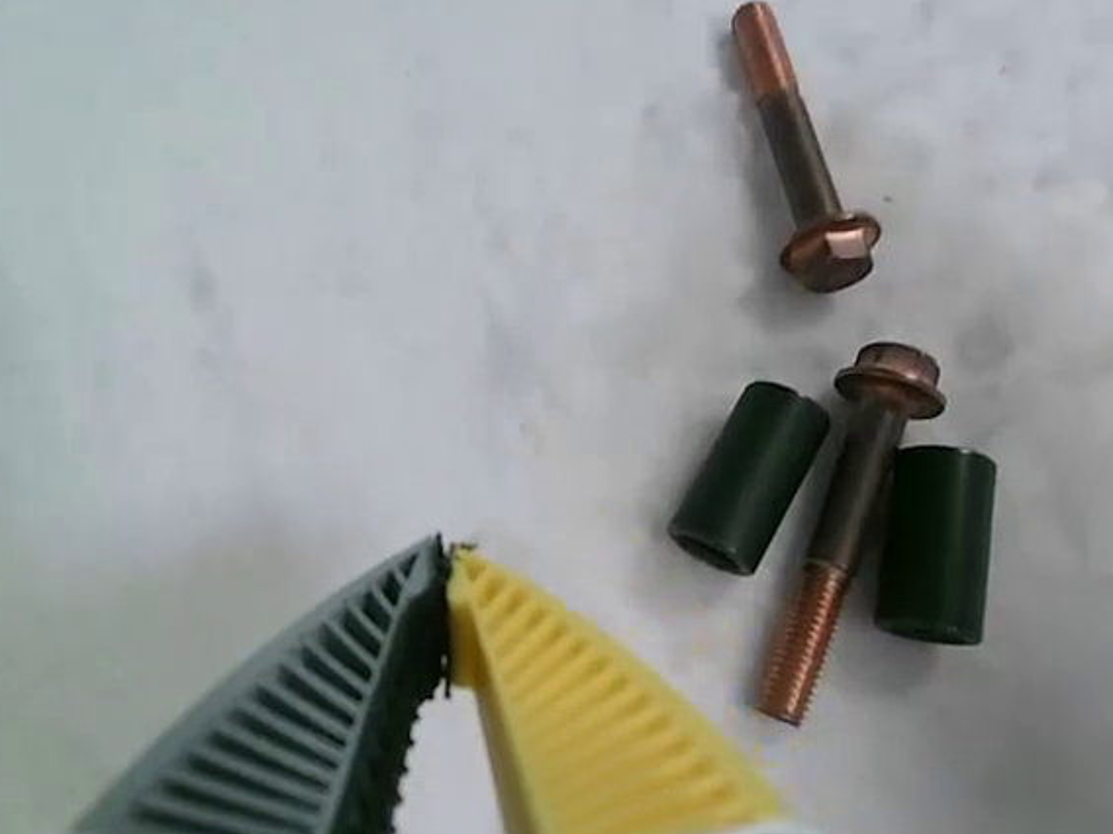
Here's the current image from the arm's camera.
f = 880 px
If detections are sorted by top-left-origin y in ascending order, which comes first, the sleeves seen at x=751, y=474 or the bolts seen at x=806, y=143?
The bolts
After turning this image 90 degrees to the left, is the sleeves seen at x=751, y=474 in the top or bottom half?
Top
